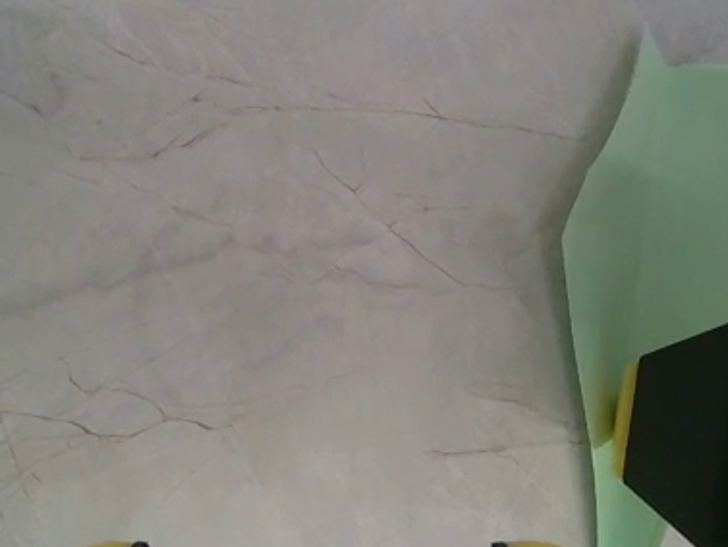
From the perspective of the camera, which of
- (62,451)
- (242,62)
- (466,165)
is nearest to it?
(62,451)

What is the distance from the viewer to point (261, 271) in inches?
7.66

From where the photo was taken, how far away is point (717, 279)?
0.287m

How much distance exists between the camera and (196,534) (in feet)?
0.583

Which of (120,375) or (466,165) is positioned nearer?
(120,375)

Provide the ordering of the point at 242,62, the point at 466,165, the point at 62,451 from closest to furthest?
the point at 62,451 → the point at 242,62 → the point at 466,165

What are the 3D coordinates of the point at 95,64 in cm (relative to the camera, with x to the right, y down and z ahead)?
(-6.4, -5.0, 17.8)

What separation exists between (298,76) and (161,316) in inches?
2.99

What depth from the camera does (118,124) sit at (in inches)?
7.07

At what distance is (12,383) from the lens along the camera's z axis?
0.526 ft

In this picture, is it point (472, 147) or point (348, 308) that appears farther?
point (472, 147)

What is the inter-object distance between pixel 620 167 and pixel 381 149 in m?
0.099

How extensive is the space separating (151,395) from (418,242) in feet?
0.290

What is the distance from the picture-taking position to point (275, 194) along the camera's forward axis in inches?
7.85

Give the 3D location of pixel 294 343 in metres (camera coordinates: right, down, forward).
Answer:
(-0.018, 0.018, 0.197)

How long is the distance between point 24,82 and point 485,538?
17.4 cm

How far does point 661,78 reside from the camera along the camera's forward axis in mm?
288

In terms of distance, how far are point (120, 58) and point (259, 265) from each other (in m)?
0.061

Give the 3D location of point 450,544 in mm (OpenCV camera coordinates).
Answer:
(25, 77, 216)

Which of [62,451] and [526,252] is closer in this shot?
[62,451]

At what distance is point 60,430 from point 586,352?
0.165 metres

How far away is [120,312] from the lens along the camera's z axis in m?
0.174

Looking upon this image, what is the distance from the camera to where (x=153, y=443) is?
175 mm
